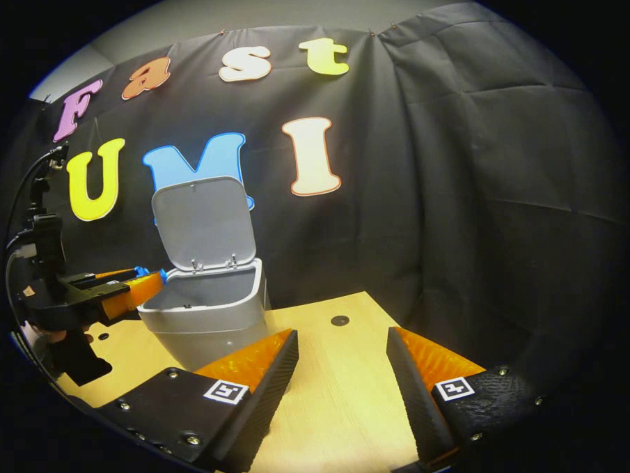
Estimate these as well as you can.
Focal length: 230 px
How far is the desktop at pixel (333, 400) from where the picture was taken? Tell me briefly.
Answer:
About 343 mm from the camera.
If you measured from the camera, would the surface at (463, 97) or the surface at (249, 336) be closer? Answer in a sentence.
Answer:
It's the surface at (249, 336).
Is it the surface at (331, 233) or the surface at (517, 132) that's closer to the camera? Answer in a sentence.
Answer:
It looks like the surface at (517, 132) is nearer.
Tell me the distance from the viewpoint to the surface at (317, 141). Tell me briefly.
Answer:
About 687 mm from the camera.
What's the 3D distance the desktop at pixel (333, 400) to the surface at (317, 141)? Answer in a sentence.
Answer:
My estimate is 824 mm.
Please verify whether the lens is less than 1000 mm from the surface at (443, 84). Answer yes or no.
Answer:
Yes
Where along the depth axis is the surface at (212, 98), counting from the camera? Answer in a sentence.
Answer:
It's roughly 566 mm from the lens.
